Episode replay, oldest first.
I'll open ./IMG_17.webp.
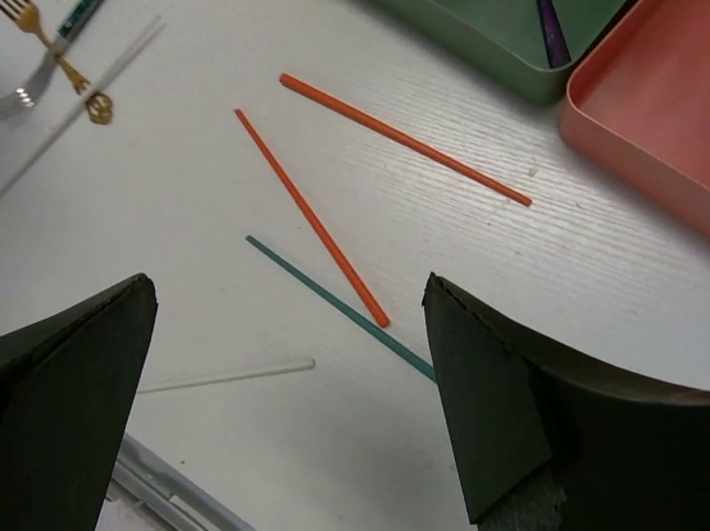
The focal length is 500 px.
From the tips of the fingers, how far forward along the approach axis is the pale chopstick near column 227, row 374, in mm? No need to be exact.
63 mm.
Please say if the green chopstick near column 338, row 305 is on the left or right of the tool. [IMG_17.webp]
Right.
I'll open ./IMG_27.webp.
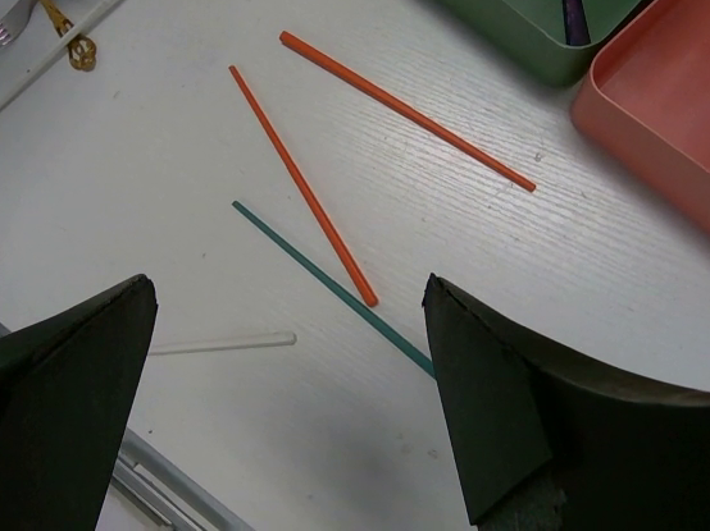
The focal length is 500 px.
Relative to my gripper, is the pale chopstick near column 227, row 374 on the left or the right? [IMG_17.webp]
Left.
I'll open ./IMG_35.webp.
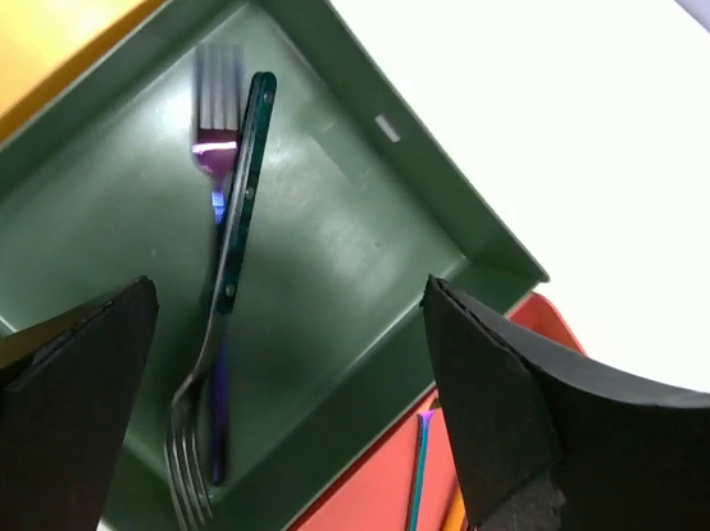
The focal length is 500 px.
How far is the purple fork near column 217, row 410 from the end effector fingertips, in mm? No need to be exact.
127 mm.
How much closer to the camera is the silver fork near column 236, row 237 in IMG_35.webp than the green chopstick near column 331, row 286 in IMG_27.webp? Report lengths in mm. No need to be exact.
78 mm.
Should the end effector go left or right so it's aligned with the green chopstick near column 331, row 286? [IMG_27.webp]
Right.
